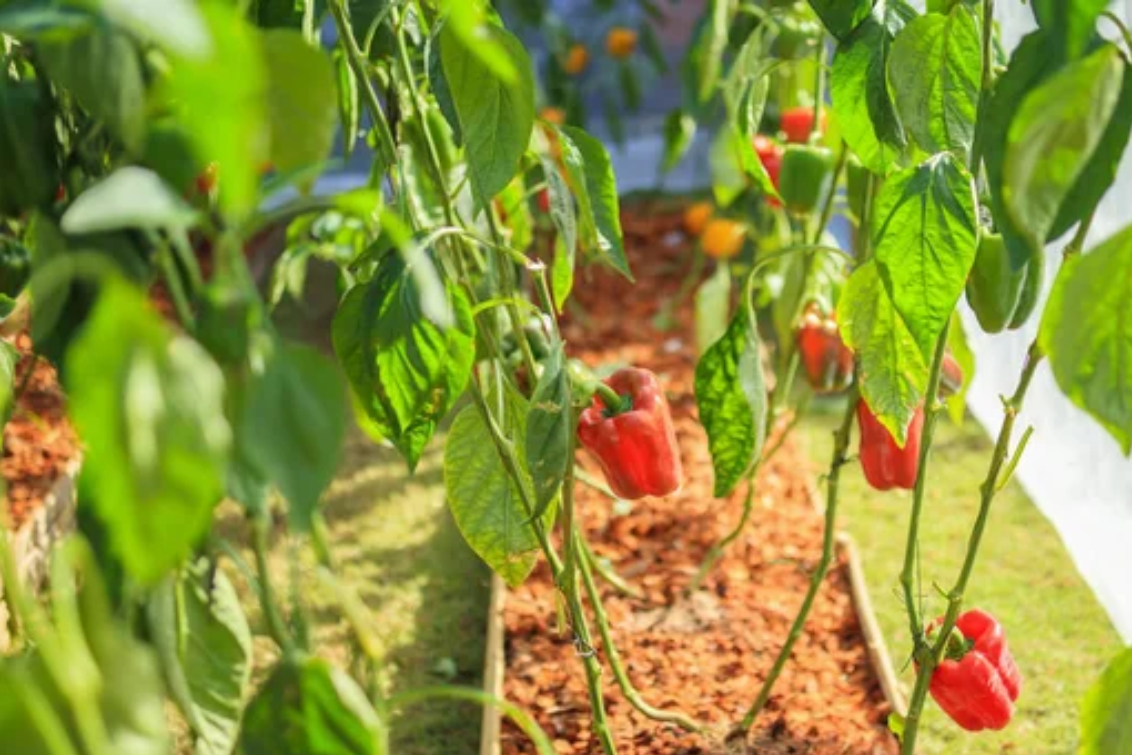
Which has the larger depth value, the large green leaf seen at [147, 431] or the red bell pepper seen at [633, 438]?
That's the red bell pepper.
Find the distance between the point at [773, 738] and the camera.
About 6.0ft.
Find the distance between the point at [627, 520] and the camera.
The camera is 7.5ft from the point at [627, 520].
